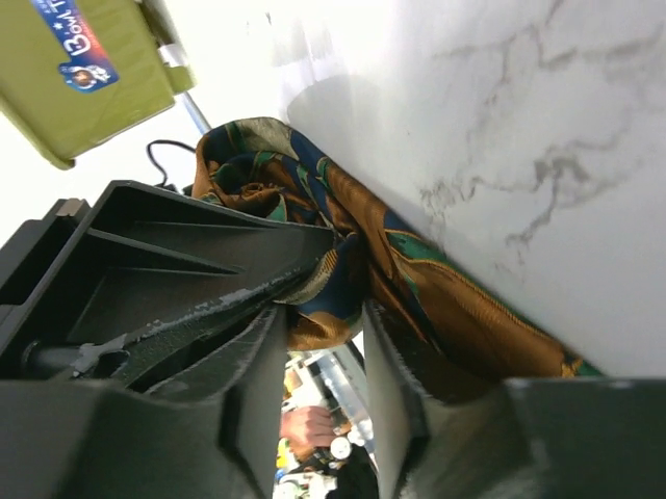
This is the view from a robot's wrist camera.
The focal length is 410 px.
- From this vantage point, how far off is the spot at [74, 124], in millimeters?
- About 403mm
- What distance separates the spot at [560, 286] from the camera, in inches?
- About 2.7in
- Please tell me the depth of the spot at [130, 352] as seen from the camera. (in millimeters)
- About 109mm
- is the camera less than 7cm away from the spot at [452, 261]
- No
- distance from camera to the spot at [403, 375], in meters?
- About 0.078m
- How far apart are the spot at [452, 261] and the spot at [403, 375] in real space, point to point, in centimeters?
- About 3.4cm
